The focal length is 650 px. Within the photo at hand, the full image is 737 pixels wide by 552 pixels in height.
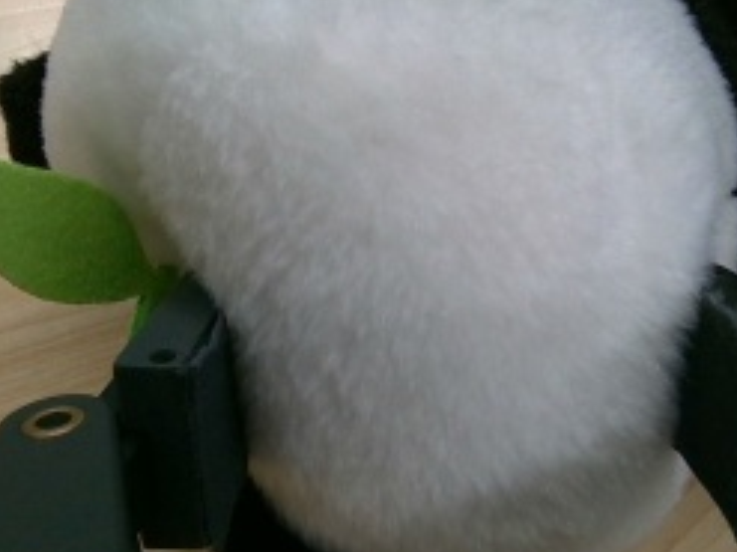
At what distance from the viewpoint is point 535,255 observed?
75 mm

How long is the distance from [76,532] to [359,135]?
4.9 cm

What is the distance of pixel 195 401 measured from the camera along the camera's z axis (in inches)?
2.74

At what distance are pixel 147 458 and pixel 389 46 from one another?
0.054m

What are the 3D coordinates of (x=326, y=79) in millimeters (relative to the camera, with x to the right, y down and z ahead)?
(-5, -23, 76)

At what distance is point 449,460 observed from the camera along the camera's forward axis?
0.075 m

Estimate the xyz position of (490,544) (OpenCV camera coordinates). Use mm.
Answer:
(15, 33, 78)

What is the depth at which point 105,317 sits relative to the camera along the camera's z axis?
0.577 feet

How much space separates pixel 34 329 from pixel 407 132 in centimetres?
13.6

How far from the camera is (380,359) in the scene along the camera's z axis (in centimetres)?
7.5

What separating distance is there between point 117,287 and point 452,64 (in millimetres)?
63

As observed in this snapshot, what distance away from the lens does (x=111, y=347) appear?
17.1 cm

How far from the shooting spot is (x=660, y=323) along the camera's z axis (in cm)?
8.0

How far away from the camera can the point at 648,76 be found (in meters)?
0.081

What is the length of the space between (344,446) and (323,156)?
3.5 cm

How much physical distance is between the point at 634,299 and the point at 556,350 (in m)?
0.012

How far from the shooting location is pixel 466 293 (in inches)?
2.88

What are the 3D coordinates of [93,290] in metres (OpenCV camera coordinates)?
(-0.044, 0.002, 0.104)
